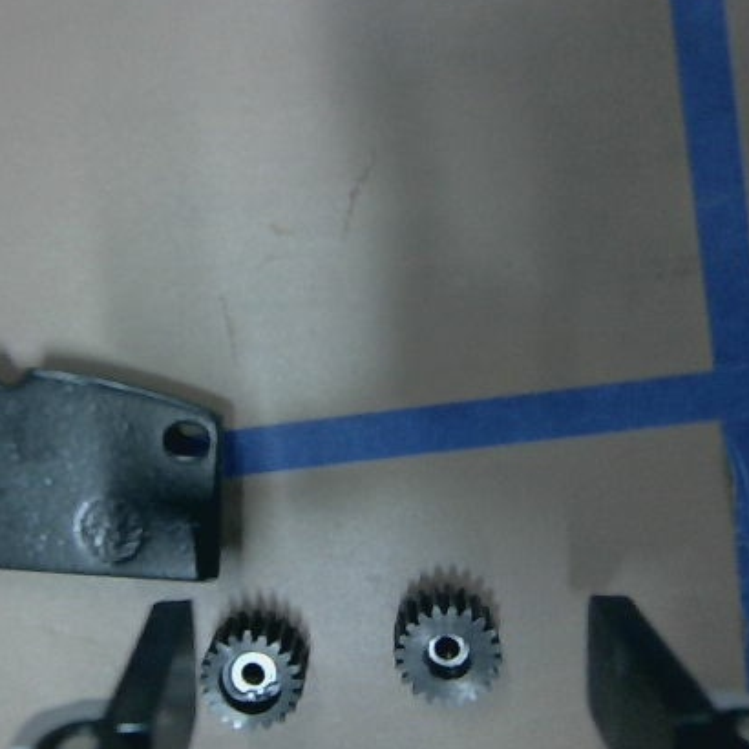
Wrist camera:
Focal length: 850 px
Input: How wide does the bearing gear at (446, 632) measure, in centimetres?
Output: roughly 2.1 cm
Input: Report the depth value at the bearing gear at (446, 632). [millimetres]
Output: Looks like 175 mm.
